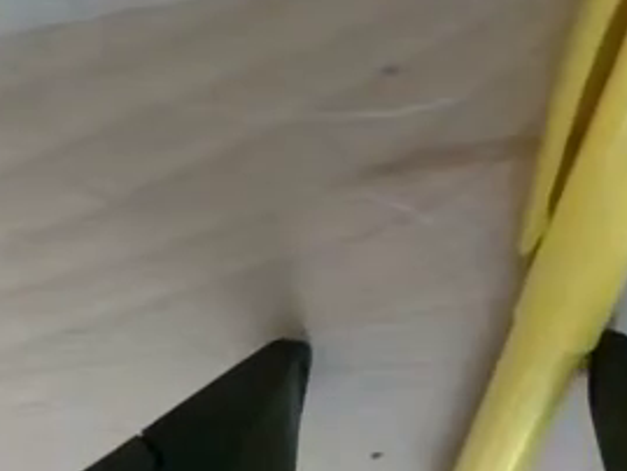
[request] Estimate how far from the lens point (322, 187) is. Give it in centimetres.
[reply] About 9.5 centimetres
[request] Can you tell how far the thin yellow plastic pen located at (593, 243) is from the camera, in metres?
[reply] About 0.090 metres
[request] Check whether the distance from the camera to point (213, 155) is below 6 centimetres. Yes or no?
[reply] No
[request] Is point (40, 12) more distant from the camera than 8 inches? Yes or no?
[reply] No
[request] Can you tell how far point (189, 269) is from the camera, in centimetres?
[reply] About 10.6 centimetres
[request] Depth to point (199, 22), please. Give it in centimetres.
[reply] About 8.8 centimetres
